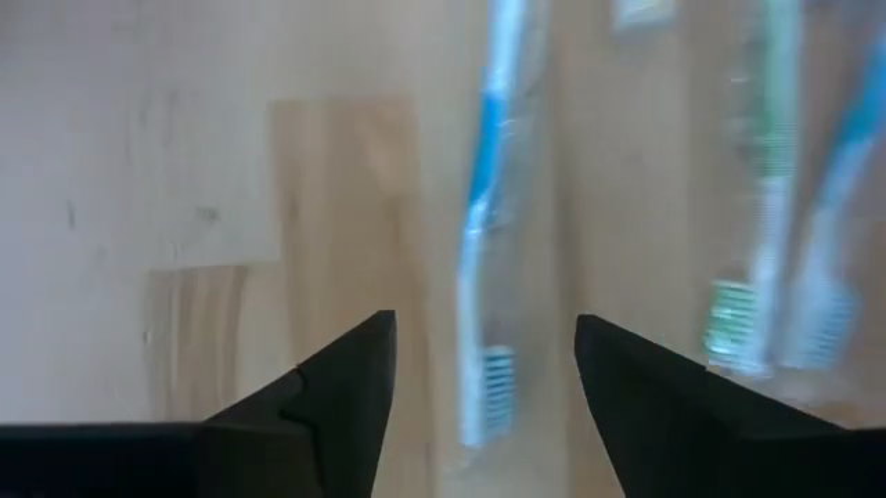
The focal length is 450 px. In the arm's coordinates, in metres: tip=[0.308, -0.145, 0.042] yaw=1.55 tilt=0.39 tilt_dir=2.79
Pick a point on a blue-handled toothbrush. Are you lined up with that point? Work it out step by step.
Blue-handled toothbrush: pixel (469, 291)
Where the gripper would land: (463, 315)
Gap right in the image ~ 0.002 m
Gap up in the image ~ 0.008 m
Image right, in the arm's axes = (cos(yaw), sin(yaw)) = (cos(1.55), sin(1.55)) = (0.021, 1.000)
Image up, in the arm's axes = (-sin(yaw), cos(yaw)) = (-1.000, 0.021)
Move = gap right * image right + gap up * image up = 0.002 * (0.021, 1.000) + 0.008 * (-1.000, 0.021) = (-0.008, 0.002) m
Goal = tip + move = (0.308, -0.145) + (-0.008, 0.002) = (0.300, -0.143) m
Distance to move = sqrt((-0.008)**2 + 0.002**2) = 0.008 m
Lined up (within 0.02 m)? 0.008 < 0.02, so yes
